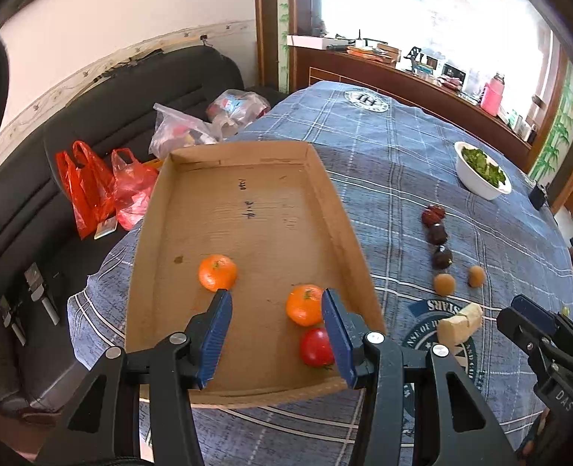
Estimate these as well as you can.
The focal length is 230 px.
(1) Seen from the camera, which is farther off, the shallow cardboard tray @ (246, 221) or the point at (354, 344)?
Solution: The shallow cardboard tray @ (246, 221)
(2) Camera-to-black sofa @ (112, 113) range?
Solution: 65.1 cm
(3) Depth order question: does the point at (147, 142) come after the point at (264, 222) going away from the camera? (Y/N)
Solution: Y
(4) Looking at this photo, is the point at (191, 241) farther from the camera than the point at (319, 333)? (Y/N)
Solution: Y
(5) which is deeper the point at (182, 228) or the point at (255, 329)
Solution: The point at (182, 228)
(6) Roughly how far is the shallow cardboard tray @ (246, 221) from the point at (191, 241) in the actual scene?
Solution: 6.6 cm
